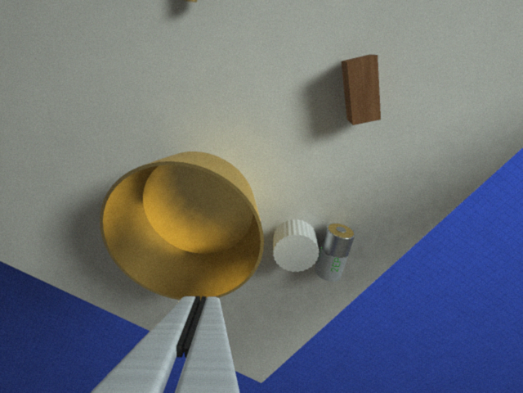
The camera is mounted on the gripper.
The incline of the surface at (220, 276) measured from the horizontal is 79°.
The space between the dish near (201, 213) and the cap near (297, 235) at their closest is 0.7 in.
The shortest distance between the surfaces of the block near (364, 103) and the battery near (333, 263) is 3.8 in.
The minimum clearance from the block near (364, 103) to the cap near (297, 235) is 3.9 in.
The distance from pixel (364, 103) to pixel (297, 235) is 4.7 in.
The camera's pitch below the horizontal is 64°.
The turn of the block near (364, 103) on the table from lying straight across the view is 77°.
